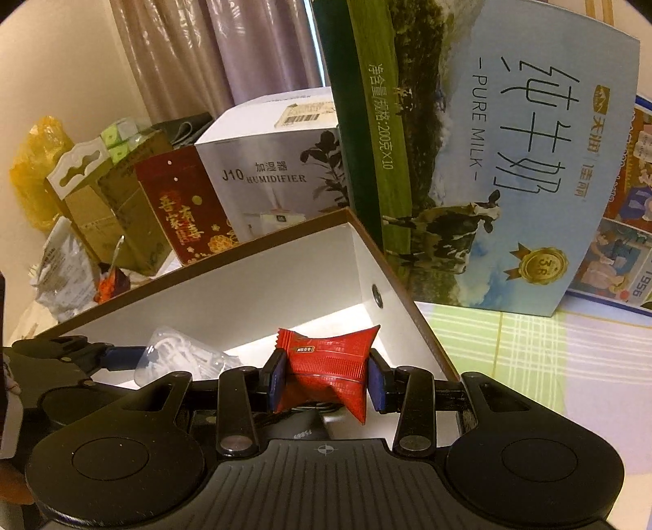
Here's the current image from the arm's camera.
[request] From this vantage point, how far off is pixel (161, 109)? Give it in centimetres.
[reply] Approx. 127.8 cm
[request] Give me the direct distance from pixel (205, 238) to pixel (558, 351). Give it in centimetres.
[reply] Approx. 40.7 cm
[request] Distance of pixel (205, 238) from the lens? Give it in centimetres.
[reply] Approx. 34.5 cm
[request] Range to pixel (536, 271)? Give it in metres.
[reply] Approx. 0.214 m
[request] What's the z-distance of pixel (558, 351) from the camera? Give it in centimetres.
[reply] Approx. 22.5 cm
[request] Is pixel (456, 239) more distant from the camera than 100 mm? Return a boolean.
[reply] True
